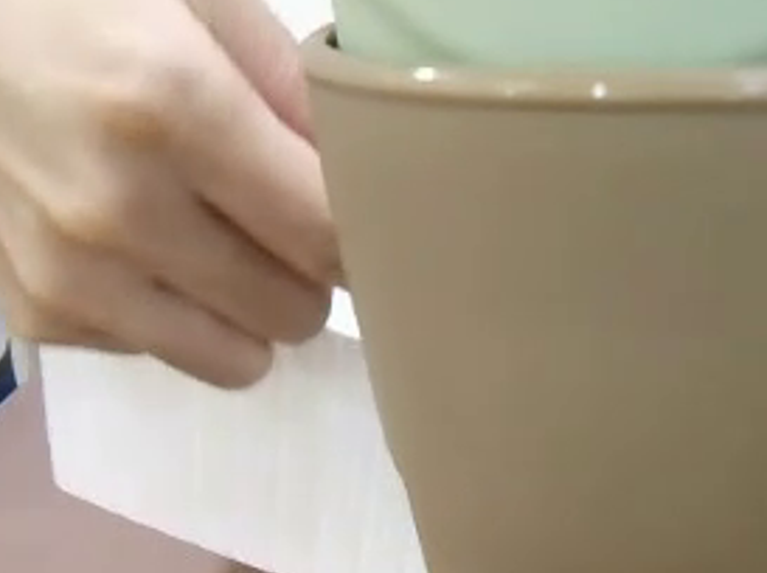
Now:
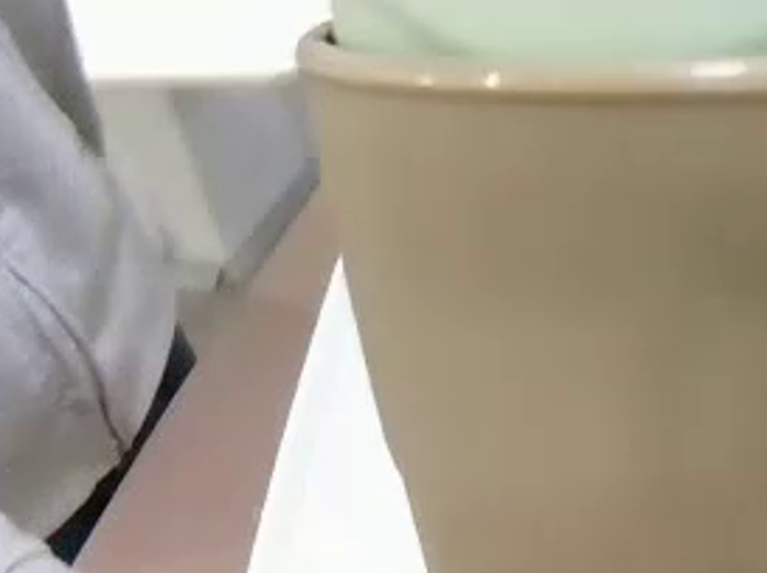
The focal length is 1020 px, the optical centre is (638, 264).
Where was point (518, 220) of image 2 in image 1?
moved
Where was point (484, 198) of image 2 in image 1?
moved
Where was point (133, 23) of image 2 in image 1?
out of view
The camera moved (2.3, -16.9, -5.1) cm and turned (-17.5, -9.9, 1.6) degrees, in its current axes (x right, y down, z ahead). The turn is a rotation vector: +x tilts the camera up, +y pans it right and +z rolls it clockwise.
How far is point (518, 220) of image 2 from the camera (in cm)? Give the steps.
In image 1: it moved, so can't triangulate
Estimated depth ≈ 7.0 cm
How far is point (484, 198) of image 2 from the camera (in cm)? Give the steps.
In image 1: it moved, so can't triangulate
Estimated depth ≈ 7.0 cm
